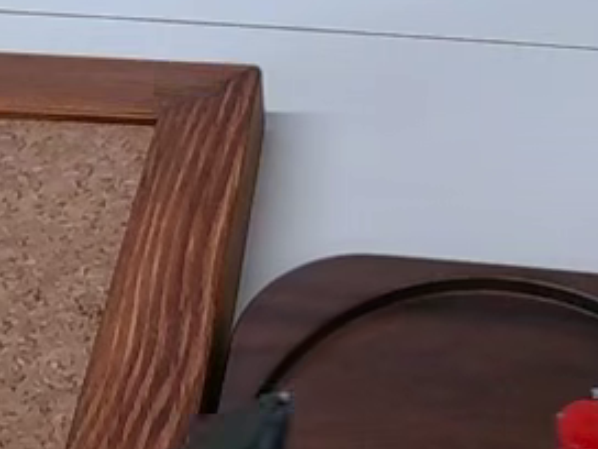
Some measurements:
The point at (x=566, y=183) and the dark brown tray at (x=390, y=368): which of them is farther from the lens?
point at (x=566, y=183)
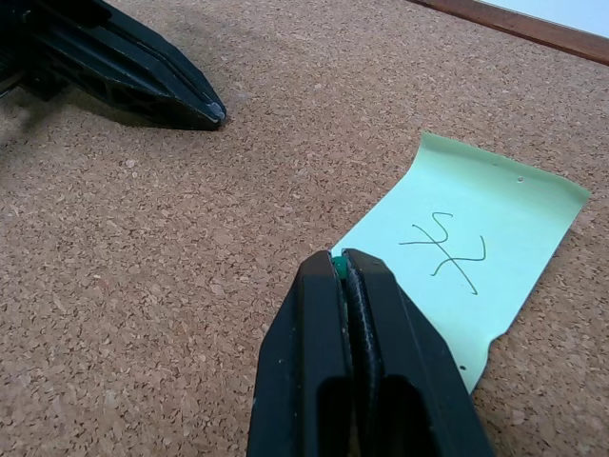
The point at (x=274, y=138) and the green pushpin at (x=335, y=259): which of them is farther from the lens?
point at (x=274, y=138)
